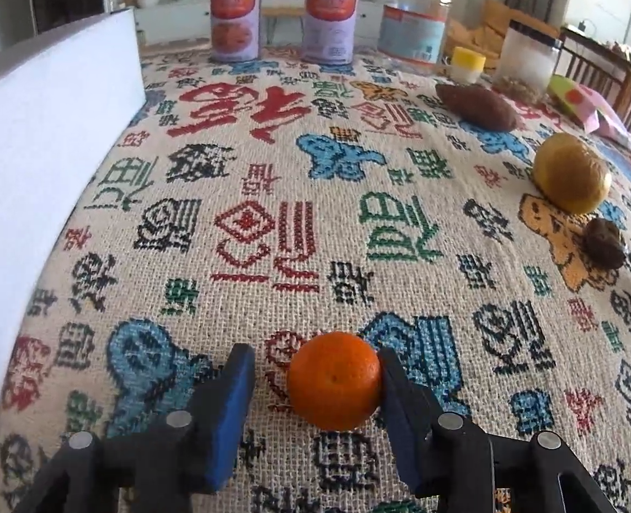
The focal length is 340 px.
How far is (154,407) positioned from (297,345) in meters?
0.061

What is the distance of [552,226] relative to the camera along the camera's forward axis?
0.649ft

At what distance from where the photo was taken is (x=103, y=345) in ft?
0.394

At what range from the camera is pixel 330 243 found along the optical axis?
16.8 cm

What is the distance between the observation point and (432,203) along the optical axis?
197 millimetres

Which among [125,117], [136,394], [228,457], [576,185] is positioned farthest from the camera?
[125,117]

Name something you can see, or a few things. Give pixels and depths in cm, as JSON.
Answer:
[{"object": "small round orange tangerine", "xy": [333, 383], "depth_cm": 9.6}]

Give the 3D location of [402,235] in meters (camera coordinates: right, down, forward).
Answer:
(0.046, -0.011, 0.177)

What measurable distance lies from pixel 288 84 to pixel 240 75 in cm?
5.8

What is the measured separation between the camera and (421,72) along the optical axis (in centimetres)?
37.7

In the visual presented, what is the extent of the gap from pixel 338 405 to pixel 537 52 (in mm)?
503

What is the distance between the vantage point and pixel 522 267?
0.169 m

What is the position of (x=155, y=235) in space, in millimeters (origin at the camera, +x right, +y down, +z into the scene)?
(-83, -12, 163)

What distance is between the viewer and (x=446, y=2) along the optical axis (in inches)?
12.32

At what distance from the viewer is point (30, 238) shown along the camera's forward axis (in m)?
0.128

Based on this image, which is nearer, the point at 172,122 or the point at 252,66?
the point at 172,122

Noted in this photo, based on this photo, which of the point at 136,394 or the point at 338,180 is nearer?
the point at 136,394

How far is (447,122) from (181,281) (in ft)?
0.873
